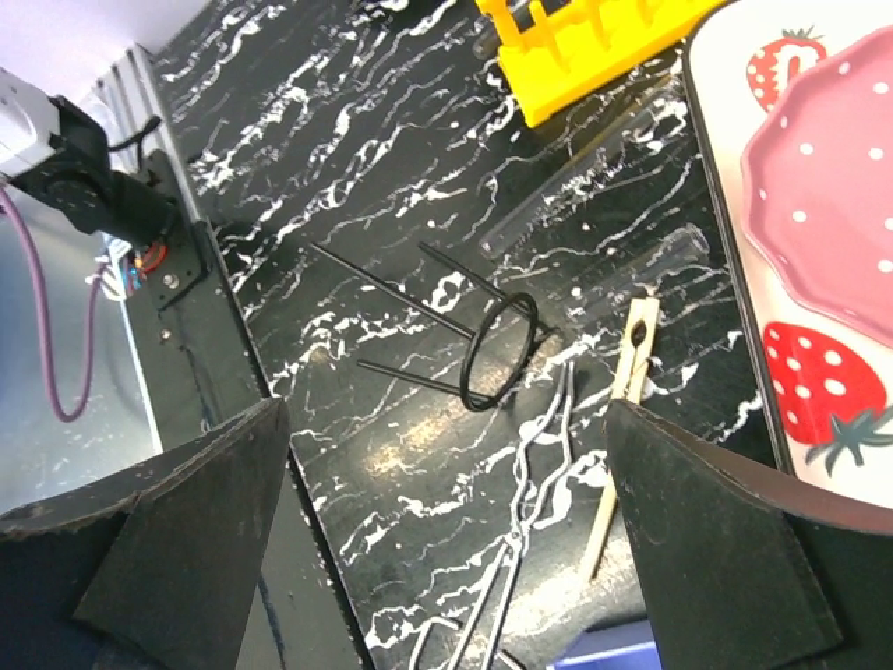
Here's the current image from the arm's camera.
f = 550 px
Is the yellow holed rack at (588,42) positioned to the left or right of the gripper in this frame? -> right
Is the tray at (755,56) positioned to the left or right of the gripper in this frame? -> right
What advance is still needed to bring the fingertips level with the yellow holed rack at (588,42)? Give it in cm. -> 35.5 cm
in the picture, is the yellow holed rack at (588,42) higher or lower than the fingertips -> higher
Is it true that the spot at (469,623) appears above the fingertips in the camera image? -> no
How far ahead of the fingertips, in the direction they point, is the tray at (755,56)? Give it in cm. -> 29.9 cm
